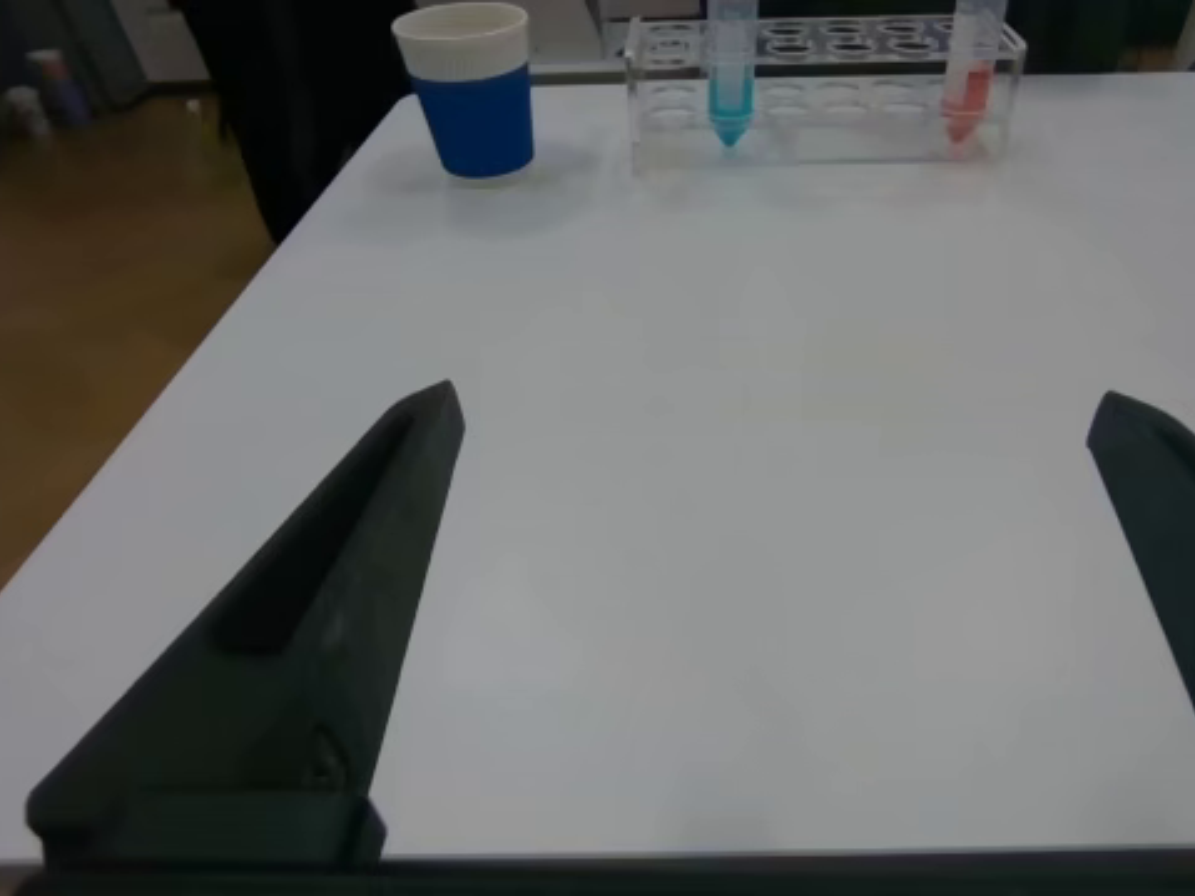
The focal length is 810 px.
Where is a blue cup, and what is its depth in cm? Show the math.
Position in the image: (474, 138)
Edge pixels: (417, 93), (529, 88)
Span in pixels = √((529 - 417)² + (93 - 88)²) = 112 px
True span ≈ 6.3 cm
Distance from the camera = focal length × true span / span in pixels = 810 × 6.3 / 112 = 45.6 cm
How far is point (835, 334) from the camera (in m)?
0.379
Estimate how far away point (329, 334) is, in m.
0.387
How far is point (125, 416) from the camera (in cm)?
146.7
